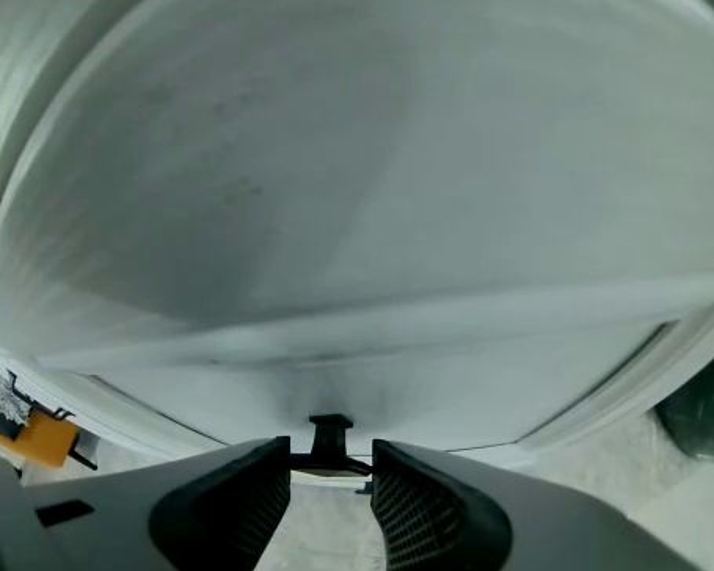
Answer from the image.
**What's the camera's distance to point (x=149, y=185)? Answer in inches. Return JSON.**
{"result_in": 2}

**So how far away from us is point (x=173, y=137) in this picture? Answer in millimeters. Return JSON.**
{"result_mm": 41}

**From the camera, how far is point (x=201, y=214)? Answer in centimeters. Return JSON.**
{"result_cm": 6}

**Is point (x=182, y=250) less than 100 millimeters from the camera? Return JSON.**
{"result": true}

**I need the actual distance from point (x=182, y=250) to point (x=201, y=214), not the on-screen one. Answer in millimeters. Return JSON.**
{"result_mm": 18}

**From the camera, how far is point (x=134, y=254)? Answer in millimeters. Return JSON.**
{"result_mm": 63}

